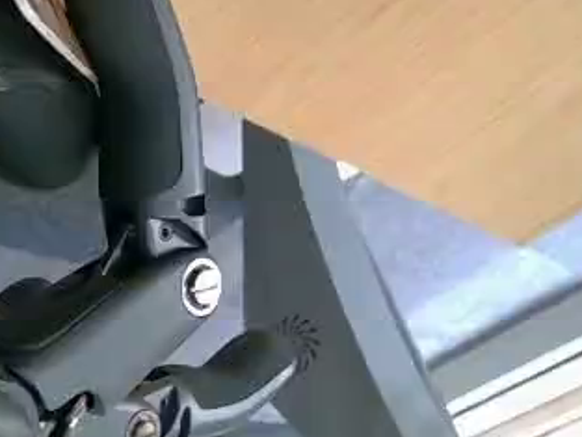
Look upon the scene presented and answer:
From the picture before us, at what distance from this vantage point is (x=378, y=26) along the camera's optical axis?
0.331m

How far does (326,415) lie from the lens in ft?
4.148

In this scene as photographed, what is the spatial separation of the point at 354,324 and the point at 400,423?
156 millimetres

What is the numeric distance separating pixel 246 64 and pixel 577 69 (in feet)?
0.607

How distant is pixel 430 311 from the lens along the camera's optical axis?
3038 millimetres

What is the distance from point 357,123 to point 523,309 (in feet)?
10.279

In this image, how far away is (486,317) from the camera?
329.2 cm

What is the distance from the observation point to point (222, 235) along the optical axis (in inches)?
79.64

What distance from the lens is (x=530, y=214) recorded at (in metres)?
0.551

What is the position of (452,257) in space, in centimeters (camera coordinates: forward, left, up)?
(268.0, -49.1, -11.6)

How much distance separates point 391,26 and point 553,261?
2.831 metres

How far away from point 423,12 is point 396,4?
0.62 inches

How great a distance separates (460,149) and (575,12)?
0.314ft

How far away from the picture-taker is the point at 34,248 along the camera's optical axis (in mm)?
1798

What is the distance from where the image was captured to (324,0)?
30.5 centimetres

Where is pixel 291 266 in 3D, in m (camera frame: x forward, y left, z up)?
(1.353, 0.006, -0.077)

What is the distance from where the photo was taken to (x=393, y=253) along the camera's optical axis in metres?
2.511

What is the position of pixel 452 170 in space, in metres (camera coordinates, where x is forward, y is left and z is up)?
(0.460, -0.085, 0.027)
